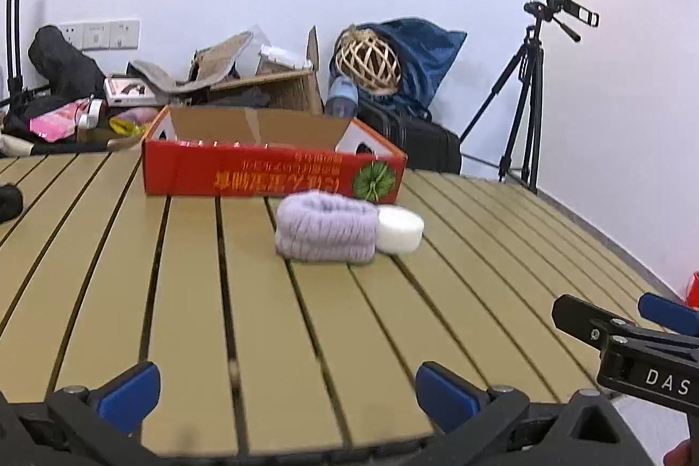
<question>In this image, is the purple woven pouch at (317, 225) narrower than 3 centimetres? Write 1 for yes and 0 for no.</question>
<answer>0</answer>
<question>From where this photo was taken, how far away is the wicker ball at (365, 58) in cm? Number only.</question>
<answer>98.5</answer>
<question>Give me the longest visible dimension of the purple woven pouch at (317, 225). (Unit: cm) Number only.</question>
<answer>9.1</answer>
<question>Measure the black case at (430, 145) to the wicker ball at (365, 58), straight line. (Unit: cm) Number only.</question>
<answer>32.2</answer>
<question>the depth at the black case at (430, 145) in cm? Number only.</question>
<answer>89.7</answer>
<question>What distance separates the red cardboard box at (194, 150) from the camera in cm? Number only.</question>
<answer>44.4</answer>
